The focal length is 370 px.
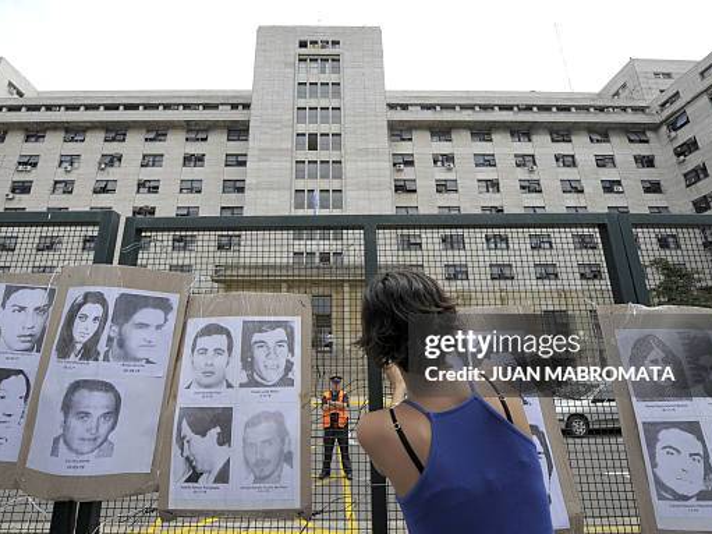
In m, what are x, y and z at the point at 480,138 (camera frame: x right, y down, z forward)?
(11.87, -12.45, 37.00)

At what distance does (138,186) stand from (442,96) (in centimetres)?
3110

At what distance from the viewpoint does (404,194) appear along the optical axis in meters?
34.3

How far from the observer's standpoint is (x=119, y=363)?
2.19 metres

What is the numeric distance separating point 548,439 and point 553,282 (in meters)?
1.17

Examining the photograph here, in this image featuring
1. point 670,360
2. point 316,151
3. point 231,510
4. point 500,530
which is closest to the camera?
point 500,530

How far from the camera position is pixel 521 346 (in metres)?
2.48

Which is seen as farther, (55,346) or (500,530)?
(55,346)

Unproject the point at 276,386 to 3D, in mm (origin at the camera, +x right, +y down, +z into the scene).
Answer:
(-501, 744, 2279)

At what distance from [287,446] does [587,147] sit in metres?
43.4

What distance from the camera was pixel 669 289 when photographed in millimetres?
3132

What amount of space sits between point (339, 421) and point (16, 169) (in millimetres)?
43682

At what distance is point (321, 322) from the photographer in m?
2.73

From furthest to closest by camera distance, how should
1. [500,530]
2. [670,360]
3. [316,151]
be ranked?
[316,151]
[670,360]
[500,530]

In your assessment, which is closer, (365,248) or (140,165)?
(365,248)

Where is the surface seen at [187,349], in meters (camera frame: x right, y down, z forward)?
(-1.09, 0.53, 2.32)

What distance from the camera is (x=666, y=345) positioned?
2.55m

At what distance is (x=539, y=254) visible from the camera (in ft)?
11.1

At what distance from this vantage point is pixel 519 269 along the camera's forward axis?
2849 millimetres

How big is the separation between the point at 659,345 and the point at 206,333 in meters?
2.92

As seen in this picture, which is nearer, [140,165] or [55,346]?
[55,346]

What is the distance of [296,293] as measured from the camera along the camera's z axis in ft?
8.50

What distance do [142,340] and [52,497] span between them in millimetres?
950
